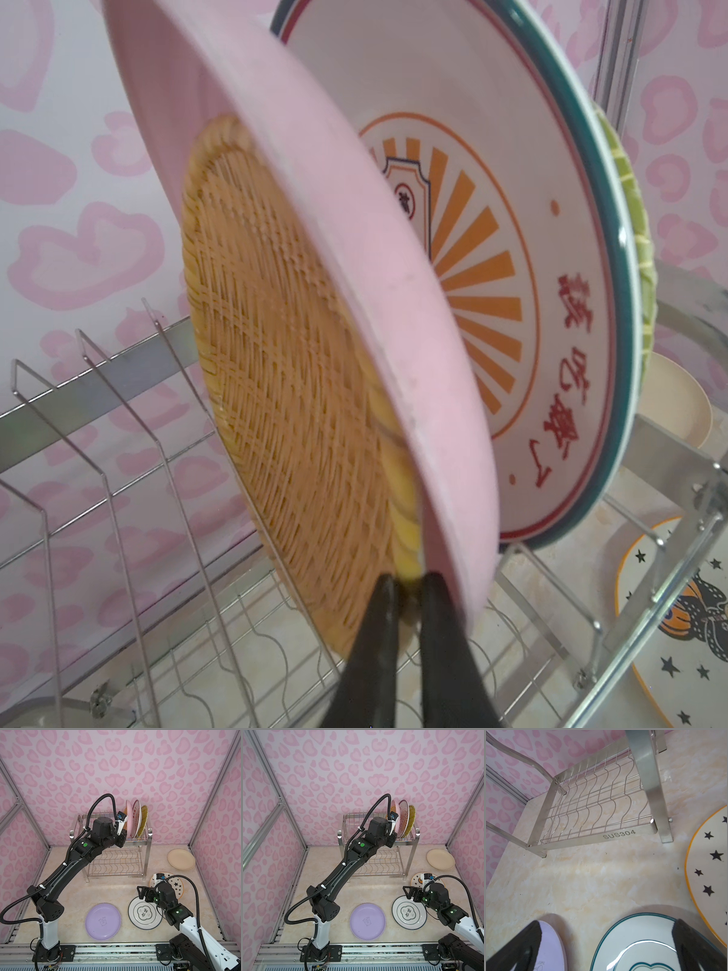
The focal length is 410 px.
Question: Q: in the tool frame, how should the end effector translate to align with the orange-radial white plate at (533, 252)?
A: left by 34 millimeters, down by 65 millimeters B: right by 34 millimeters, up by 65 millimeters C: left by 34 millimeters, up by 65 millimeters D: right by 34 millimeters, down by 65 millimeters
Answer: B: right by 34 millimeters, up by 65 millimeters

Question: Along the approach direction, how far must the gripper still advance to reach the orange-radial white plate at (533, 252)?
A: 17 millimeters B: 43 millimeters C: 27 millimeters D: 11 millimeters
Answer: B: 43 millimeters

